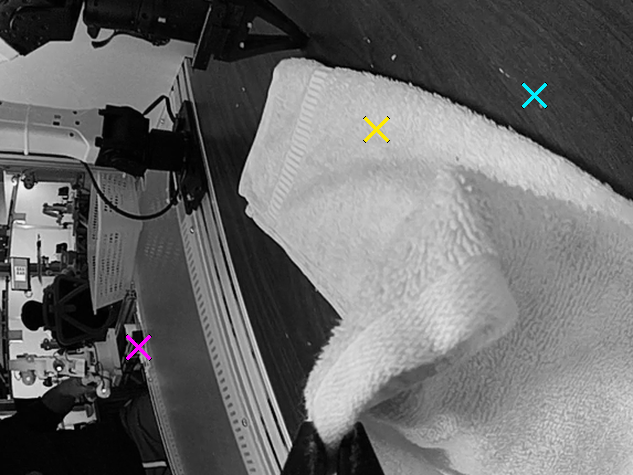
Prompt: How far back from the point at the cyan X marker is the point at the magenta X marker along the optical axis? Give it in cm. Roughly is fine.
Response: 63 cm

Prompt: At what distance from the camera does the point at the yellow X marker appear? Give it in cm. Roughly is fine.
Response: 25 cm

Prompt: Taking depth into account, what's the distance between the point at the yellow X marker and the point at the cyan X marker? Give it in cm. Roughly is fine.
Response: 11 cm

